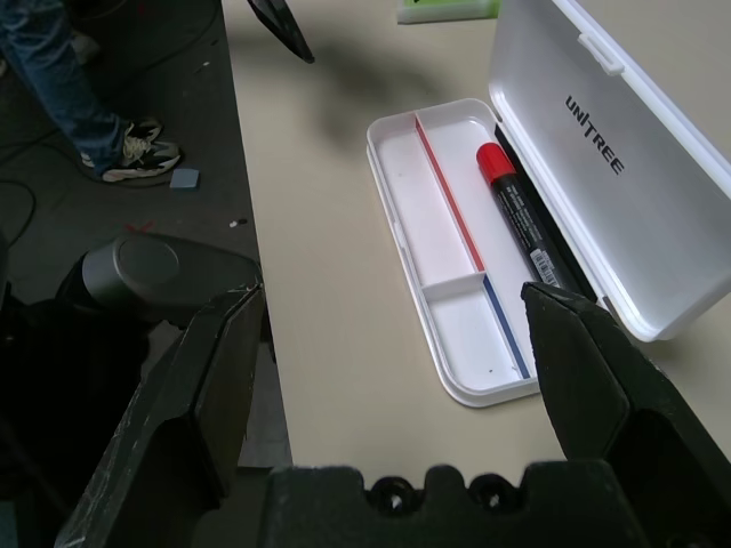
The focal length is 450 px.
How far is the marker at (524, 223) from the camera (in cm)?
24.0
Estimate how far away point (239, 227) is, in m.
1.253
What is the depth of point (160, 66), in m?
1.732
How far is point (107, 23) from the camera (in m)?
1.963
